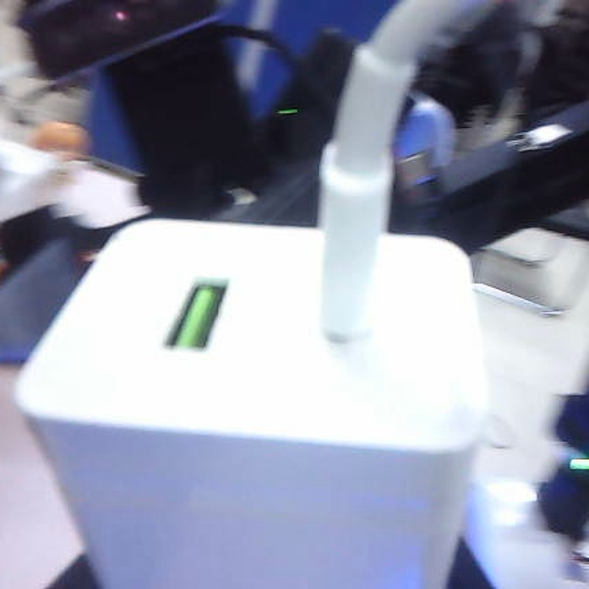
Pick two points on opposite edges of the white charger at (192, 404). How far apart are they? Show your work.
True size: about 4.3 cm
Opposite edges: (18, 404), (486, 404)
Size in pixels = 486 - 18 = 468 px
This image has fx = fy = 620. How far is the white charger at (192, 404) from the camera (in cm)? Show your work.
Depth = focal length * true size / size in pixels = 620 * 4.3 / 468 = 5.7 cm
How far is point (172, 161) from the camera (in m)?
0.242
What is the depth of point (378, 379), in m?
0.060
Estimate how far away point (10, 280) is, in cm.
19.1
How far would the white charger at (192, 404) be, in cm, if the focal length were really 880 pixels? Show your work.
Depth = focal length * true size / size in pixels = 880 * 4.3 / 468 = 8.1 cm
